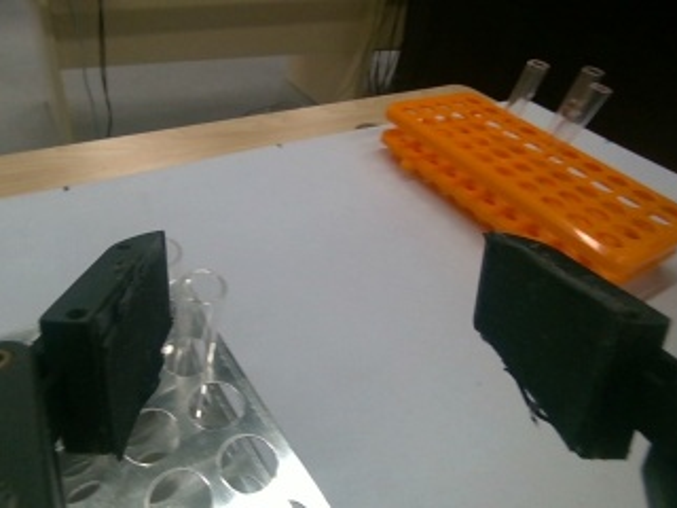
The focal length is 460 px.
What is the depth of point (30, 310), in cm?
27.0
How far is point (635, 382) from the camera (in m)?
0.067
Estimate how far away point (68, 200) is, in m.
0.352
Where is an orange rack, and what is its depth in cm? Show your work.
Location: (549, 180)
Opposite edges: (388, 110), (663, 260)
Size in pixels = √((663 − 388)² + (260 − 110)²) = 313 px
Real size ≈ 24.6 cm
Distance from the camera = focal length × real size ÷ size in pixels = 460 × 24.6 ÷ 313 = 36.2 cm
